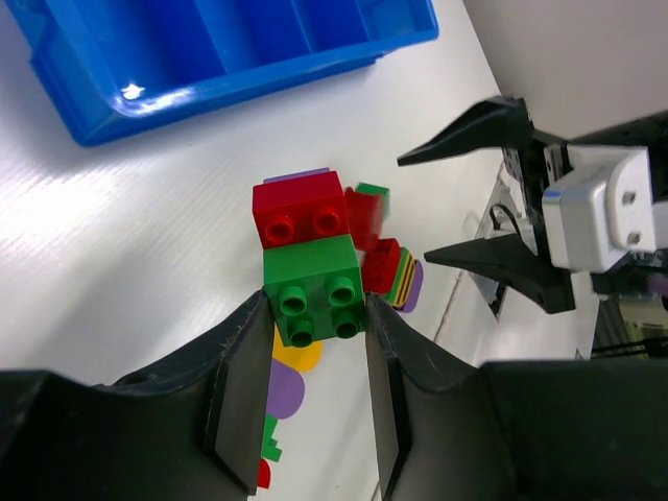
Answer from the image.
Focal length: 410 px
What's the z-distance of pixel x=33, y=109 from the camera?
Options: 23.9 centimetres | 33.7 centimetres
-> 23.9 centimetres
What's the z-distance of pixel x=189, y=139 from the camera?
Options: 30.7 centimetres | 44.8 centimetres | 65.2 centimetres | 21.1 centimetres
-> 30.7 centimetres
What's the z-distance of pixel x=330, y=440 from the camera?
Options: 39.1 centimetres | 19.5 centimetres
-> 39.1 centimetres
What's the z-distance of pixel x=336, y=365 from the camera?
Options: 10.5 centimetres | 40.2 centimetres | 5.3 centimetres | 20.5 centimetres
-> 40.2 centimetres
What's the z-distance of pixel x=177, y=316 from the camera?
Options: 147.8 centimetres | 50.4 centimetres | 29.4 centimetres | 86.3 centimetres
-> 29.4 centimetres
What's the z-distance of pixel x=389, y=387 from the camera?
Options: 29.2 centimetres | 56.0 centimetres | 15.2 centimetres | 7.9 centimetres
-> 7.9 centimetres
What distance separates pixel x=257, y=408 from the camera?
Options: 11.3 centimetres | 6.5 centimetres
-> 11.3 centimetres
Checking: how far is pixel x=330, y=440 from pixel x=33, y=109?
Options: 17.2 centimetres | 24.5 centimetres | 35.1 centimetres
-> 35.1 centimetres
